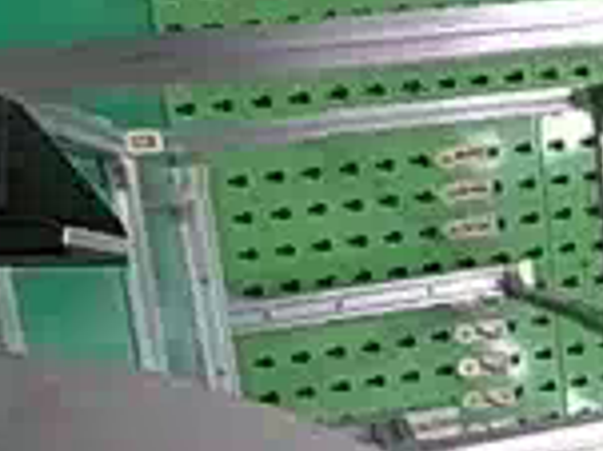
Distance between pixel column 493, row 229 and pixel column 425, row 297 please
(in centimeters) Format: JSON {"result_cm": 14.2}
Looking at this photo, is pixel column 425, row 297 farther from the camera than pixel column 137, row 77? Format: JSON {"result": true}
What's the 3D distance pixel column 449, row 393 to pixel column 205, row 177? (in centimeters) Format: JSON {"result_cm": 44.4}
